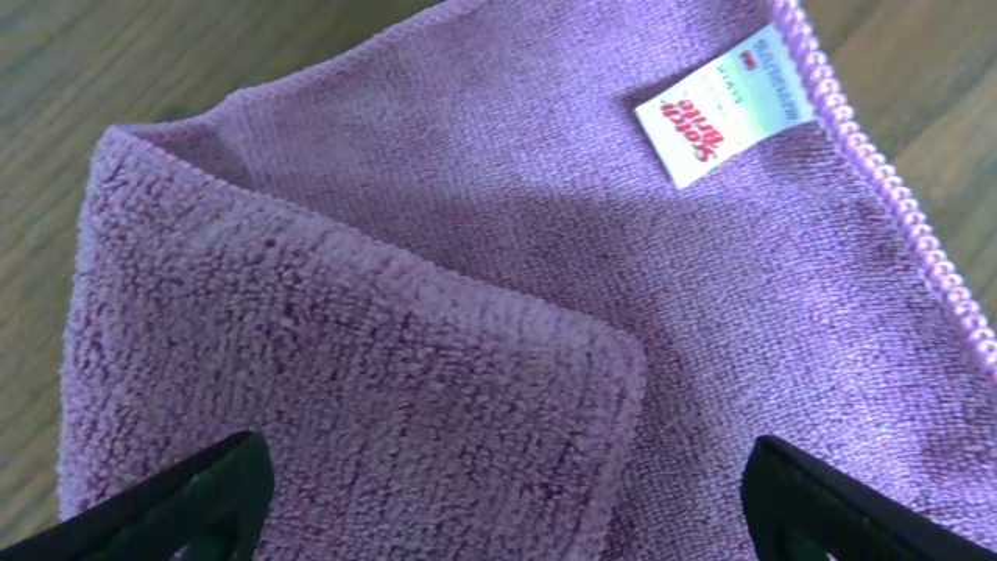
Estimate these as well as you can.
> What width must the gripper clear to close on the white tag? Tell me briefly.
Roughly 0.02 metres.
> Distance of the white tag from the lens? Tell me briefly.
It's about 0.12 metres away.
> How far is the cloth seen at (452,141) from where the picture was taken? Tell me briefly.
Estimated at 0.12 metres.
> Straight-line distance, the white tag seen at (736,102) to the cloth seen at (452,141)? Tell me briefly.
About 0.07 metres apart.
